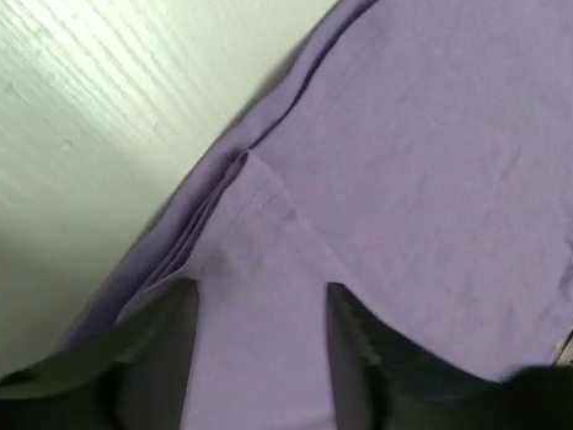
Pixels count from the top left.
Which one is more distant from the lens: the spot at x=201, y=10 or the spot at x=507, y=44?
That's the spot at x=507, y=44.
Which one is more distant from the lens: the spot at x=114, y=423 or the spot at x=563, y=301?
That's the spot at x=563, y=301.
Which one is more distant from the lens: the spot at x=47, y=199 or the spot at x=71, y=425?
That's the spot at x=47, y=199.
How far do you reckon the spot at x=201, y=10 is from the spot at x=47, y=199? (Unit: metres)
Around 0.066 m, point to point.
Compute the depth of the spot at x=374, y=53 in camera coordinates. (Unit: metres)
It's about 0.191 m away.
